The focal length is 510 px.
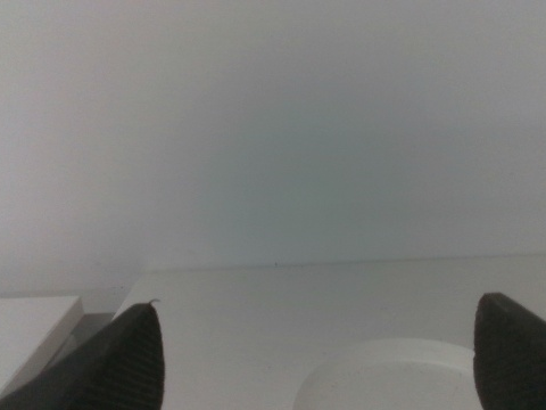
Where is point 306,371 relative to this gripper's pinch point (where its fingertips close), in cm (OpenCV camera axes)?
(2.0, 11.9, 34.4)

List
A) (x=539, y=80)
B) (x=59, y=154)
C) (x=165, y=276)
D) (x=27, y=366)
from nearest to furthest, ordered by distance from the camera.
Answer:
(x=27, y=366) < (x=539, y=80) < (x=59, y=154) < (x=165, y=276)

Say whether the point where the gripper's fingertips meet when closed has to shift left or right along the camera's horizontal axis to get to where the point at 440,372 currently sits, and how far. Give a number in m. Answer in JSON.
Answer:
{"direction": "right", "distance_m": 0.134}

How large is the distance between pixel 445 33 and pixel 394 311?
316mm

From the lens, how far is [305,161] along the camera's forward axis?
63.2 cm

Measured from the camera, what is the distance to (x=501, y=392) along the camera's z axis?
104 mm

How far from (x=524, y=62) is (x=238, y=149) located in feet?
1.15

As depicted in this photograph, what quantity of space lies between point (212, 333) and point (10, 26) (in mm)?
404

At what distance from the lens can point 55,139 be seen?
2.084ft

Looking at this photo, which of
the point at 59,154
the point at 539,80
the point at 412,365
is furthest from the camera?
the point at 59,154

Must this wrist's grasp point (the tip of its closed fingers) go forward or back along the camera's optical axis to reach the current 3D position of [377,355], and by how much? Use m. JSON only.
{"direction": "forward", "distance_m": 0.338}

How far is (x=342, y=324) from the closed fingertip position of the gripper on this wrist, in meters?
0.43

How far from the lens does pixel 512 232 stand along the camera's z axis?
65.5 cm

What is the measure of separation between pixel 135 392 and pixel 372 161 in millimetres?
552

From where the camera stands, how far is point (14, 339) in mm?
555

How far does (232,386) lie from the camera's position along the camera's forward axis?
0.45 m

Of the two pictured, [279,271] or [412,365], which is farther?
[279,271]

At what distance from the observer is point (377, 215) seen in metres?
0.65

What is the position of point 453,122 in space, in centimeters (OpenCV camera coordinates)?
(21.6, -9.9, 60.9)

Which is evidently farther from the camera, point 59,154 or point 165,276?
point 165,276

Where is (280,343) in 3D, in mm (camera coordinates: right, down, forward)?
(7, 137, 511)

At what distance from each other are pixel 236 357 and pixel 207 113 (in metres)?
0.28

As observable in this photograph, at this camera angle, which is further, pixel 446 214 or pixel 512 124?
pixel 446 214

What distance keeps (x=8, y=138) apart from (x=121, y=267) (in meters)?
0.21

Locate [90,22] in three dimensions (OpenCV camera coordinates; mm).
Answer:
(-202, -202, 586)

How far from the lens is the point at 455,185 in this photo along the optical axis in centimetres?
63.5

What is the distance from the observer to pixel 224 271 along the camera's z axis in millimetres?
682
